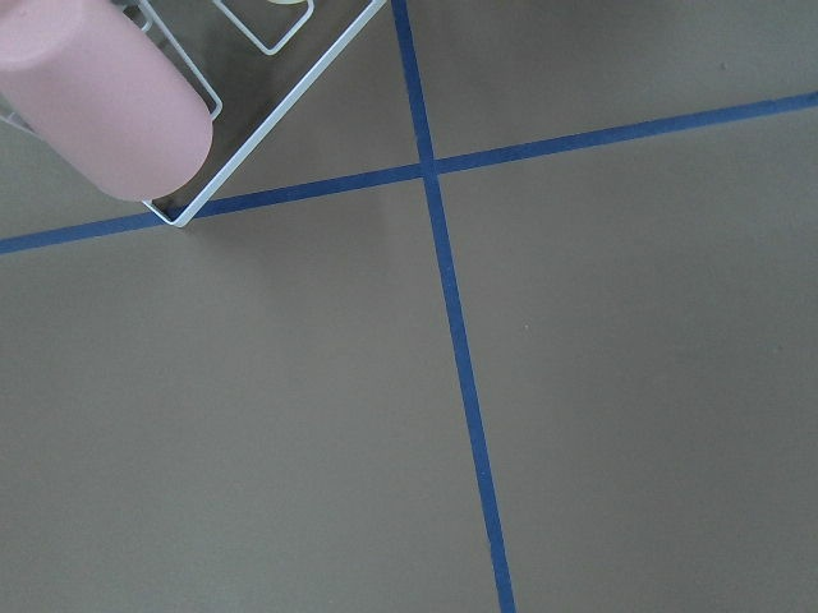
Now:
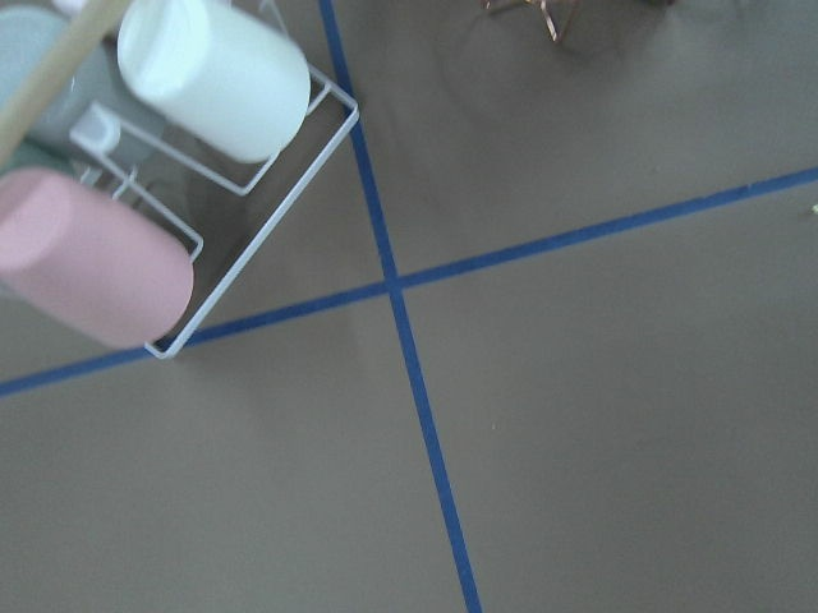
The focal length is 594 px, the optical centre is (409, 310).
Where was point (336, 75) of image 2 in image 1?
out of view
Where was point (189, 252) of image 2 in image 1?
[209, 110]
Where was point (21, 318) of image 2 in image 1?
[18, 174]
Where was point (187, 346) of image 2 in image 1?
[198, 217]
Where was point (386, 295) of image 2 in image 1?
[420, 179]
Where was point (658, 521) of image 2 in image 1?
[689, 442]
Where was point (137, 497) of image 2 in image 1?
[136, 376]
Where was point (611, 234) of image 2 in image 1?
[670, 132]
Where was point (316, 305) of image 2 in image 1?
[342, 185]
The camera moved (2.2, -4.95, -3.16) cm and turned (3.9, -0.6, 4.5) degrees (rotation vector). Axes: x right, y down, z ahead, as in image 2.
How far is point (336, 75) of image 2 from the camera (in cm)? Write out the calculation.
In image 1: out of view, so can't triangulate
Depth: about 44.6 cm
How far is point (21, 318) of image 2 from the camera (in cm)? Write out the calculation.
In image 1: (18, 174)
Lens distortion: small
Corrected for the turn = (18, 174) rotated by (-3.9, 0.6, -4.5) degrees = (24, 247)
Parallax in y = 247 - 318 = -71 px
Pixels from centre = 247 - 310 = -63 px
Depth = (focal length * move down - pixels from centre * move ahead) / parallax = (594 * (-4.95) - (-63) * (-3.16)) / (-71) = (-2940.3 - 199.08) / (-71) = -3139.38 / (-71) = 44.2 cm
